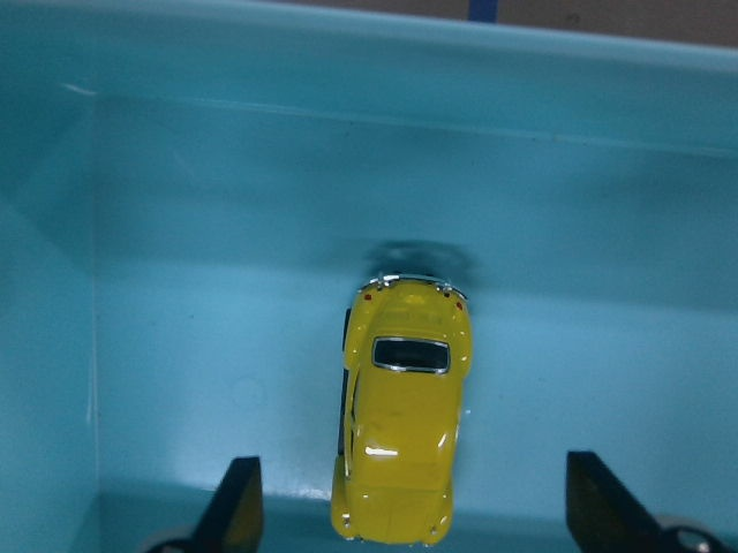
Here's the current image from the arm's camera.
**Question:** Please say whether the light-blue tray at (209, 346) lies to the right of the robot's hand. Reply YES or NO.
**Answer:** NO

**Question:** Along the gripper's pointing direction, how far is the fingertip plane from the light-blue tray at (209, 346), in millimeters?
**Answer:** Still 58 mm.

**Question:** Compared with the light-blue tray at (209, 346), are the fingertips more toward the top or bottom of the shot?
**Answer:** The fingertips are closer to the bottom edge than the light-blue tray at (209, 346).

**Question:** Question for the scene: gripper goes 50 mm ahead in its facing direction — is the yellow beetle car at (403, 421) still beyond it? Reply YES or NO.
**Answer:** NO

